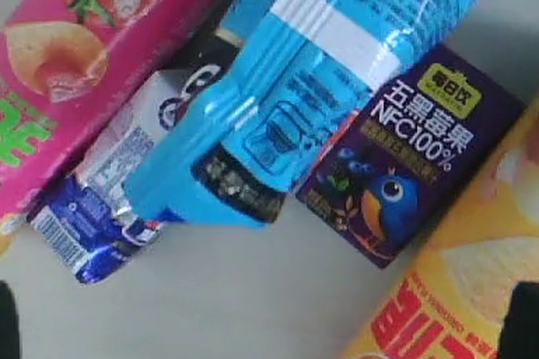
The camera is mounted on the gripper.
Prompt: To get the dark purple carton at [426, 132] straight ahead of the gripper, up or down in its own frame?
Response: Down

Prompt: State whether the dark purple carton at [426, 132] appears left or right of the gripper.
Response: Right

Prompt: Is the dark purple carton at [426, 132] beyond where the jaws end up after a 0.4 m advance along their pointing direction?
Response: No

